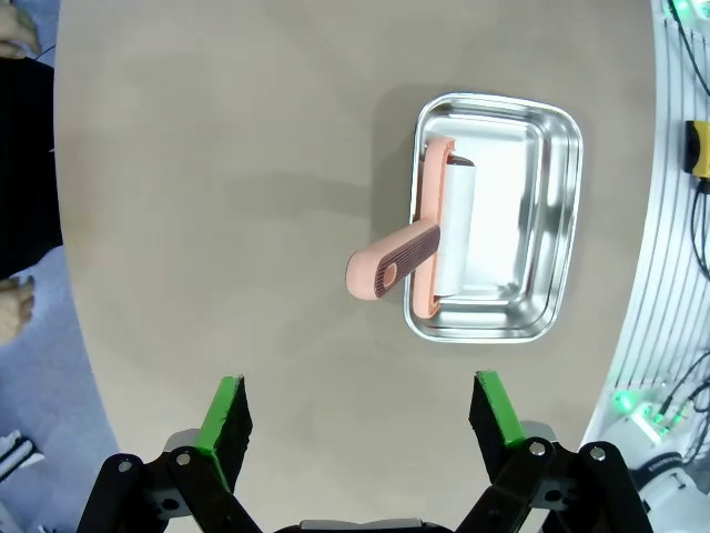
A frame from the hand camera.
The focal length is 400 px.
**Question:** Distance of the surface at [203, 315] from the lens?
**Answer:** Looks like 0.369 m.

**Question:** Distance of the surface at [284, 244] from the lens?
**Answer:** Looks like 0.344 m.

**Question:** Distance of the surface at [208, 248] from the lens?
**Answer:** Looks like 0.347 m.

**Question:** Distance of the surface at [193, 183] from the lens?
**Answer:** Looks like 0.329 m.

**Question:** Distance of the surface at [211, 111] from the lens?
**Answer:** Looks like 0.308 m.

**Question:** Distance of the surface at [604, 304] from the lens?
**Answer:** Looks like 0.350 m.

